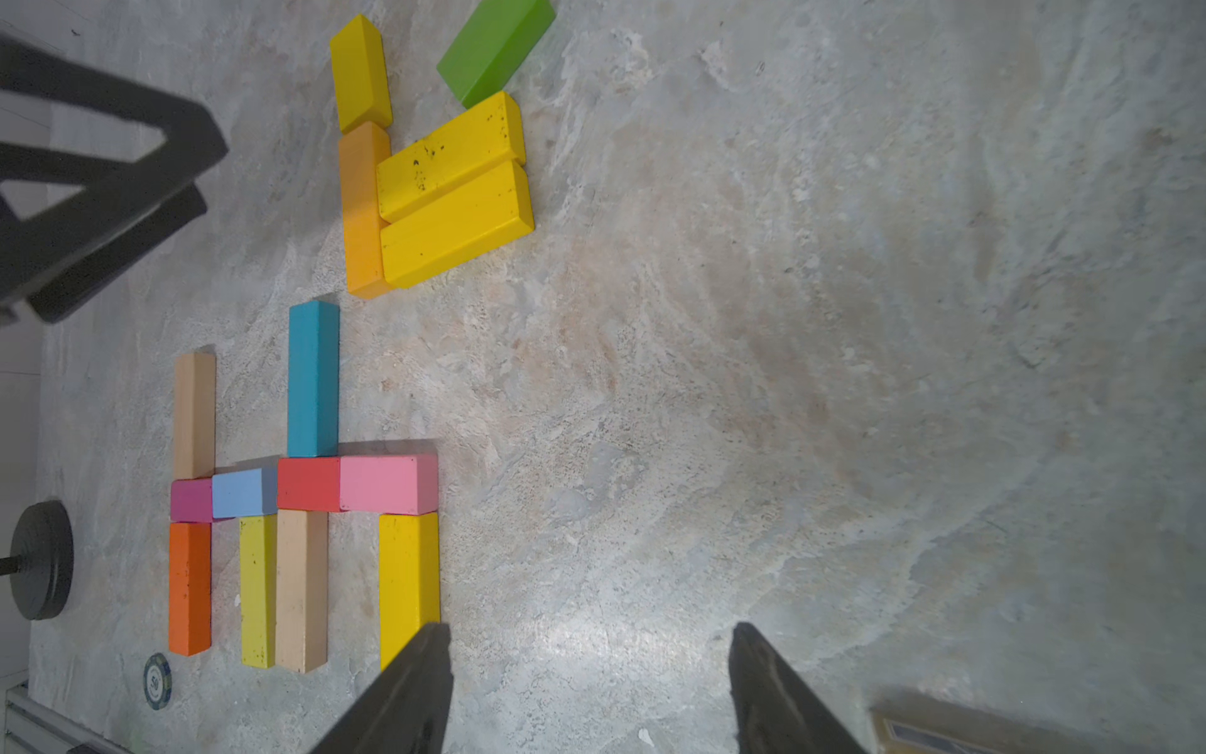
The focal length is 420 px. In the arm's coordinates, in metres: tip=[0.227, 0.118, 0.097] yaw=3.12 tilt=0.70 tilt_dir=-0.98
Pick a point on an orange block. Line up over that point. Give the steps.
Orange block: pixel (190, 535)
Spot straight below the gripper: (680, 550)
Error right in the picture ~ -0.360 m
Error up in the picture ~ -0.026 m (as if seen from straight overhead; perspective puts the point's pixel above the landing spot)
Picture right, in the arm's axes = (cos(yaw), sin(yaw)) = (cos(3.12), sin(3.12)) = (-1.000, 0.022)
Picture up, in the arm's axes = (-sin(yaw), cos(yaw)) = (-0.022, -1.000)
Move = error right * picture right + error up * picture up = -0.360 * (-1.000, 0.022) + (-0.026) * (-0.022, -1.000) = (0.361, 0.018) m
New position = tip + move = (0.227, 0.118) + (0.361, 0.018) = (0.588, 0.136) m
Length of the move = sqrt(0.361**2 + 0.018**2) = 0.361 m
Lined up before the move (within 0.02 m)? 0.361 >= 0.02, so no
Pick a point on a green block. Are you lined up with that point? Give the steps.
Green block: pixel (500, 35)
Spot straight below the gripper: (680, 550)
Error right in the picture ~ -0.080 m
Error up in the picture ~ 0.225 m
Picture right, in the arm's axes = (cos(yaw), sin(yaw)) = (cos(3.12), sin(3.12)) = (-1.000, 0.022)
Picture up, in the arm's axes = (-sin(yaw), cos(yaw)) = (-0.022, -1.000)
Move = error right * picture right + error up * picture up = -0.080 * (-1.000, 0.022) + 0.225 * (-0.022, -1.000) = (0.075, -0.227) m
New position = tip + move = (0.227, 0.118) + (0.075, -0.227) = (0.302, -0.109) m
Length of the move = sqrt(0.075**2 + (-0.227)**2) = 0.239 m
Lined up (within 0.02 m)? 0.239 >= 0.02, so no
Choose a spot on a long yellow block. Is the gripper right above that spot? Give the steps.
Long yellow block: pixel (479, 218)
Spot straight below the gripper: (680, 550)
Error right in the picture ~ -0.094 m
Error up in the picture ~ 0.144 m
Picture right, in the arm's axes = (cos(yaw), sin(yaw)) = (cos(3.12), sin(3.12)) = (-1.000, 0.022)
Picture up, in the arm's axes = (-sin(yaw), cos(yaw)) = (-0.022, -1.000)
Move = error right * picture right + error up * picture up = -0.094 * (-1.000, 0.022) + 0.144 * (-0.022, -1.000) = (0.091, -0.146) m
New position = tip + move = (0.227, 0.118) + (0.091, -0.146) = (0.318, -0.028) m
Length of the move = sqrt(0.091**2 + (-0.146)**2) = 0.172 m
Lined up (within 0.02 m)? 0.172 >= 0.02, so no
